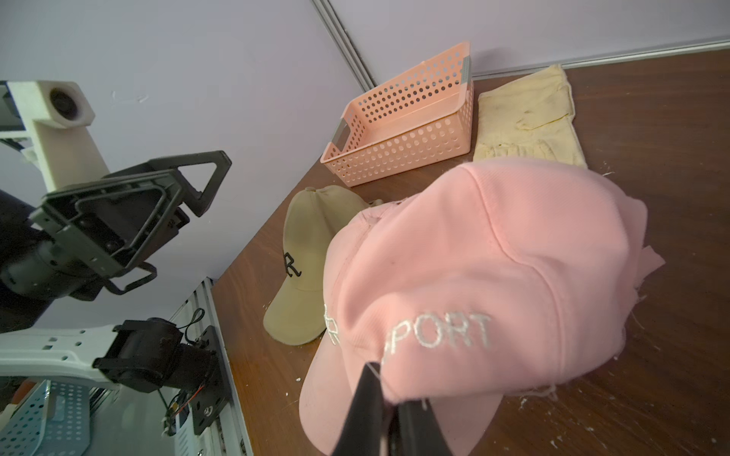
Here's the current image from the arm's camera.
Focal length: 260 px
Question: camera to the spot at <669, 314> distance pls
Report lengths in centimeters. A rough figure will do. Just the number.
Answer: 21

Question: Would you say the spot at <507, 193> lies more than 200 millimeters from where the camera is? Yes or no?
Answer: no

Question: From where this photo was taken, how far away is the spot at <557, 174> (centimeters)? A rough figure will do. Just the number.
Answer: 12

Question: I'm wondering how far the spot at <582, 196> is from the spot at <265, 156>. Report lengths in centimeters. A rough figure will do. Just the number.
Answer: 73

